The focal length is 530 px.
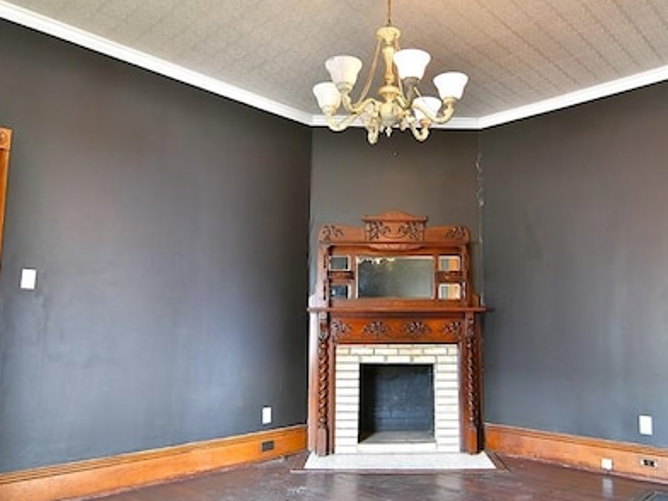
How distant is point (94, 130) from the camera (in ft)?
11.7

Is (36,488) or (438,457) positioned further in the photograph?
(438,457)

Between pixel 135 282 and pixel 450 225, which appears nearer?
pixel 135 282

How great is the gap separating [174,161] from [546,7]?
262cm

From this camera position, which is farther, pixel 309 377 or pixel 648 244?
pixel 309 377

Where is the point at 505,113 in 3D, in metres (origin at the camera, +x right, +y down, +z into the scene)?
(1.48, -1.17, 4.48)

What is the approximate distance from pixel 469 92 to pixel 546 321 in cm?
191

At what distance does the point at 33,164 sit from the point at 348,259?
2292mm

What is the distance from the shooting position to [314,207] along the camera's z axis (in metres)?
4.68

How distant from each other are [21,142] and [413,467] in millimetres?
3275

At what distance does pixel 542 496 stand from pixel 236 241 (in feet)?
9.22

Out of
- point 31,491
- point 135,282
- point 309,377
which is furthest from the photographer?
point 309,377

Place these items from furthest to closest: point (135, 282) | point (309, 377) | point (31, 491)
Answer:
point (309, 377) → point (135, 282) → point (31, 491)

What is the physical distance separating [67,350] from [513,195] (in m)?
3.47

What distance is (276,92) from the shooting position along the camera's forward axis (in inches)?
169

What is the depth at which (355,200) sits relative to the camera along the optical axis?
4.64 metres

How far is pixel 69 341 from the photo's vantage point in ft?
10.9

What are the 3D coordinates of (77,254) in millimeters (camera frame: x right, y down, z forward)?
(-1551, 35, 3427)

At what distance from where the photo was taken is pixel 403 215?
450 centimetres

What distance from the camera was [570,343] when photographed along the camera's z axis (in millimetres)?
3912

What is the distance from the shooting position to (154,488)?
3.46 metres

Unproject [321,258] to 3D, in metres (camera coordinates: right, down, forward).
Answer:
(-0.09, 0.07, 4.54)

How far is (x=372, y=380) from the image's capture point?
4.71m
